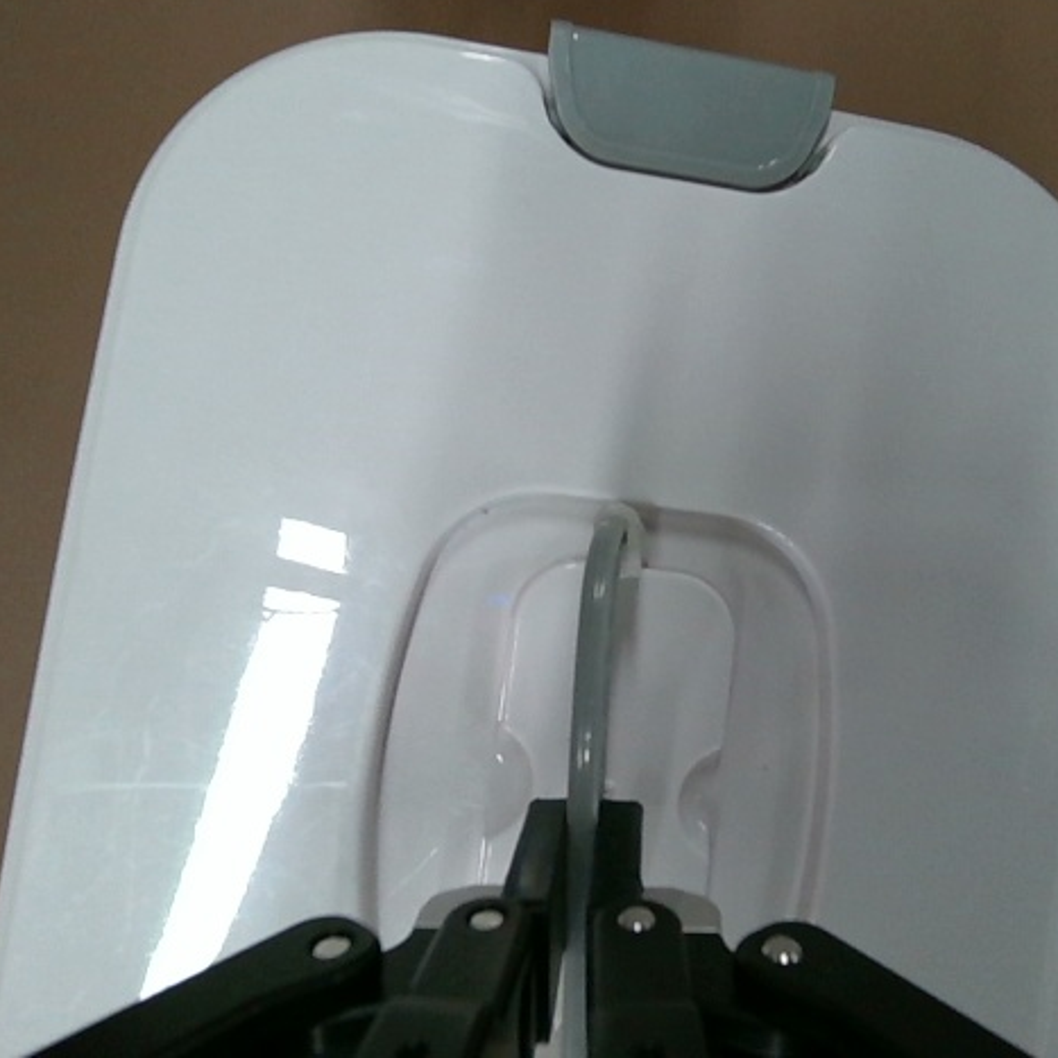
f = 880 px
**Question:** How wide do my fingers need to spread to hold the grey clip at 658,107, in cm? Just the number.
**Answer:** 2.8

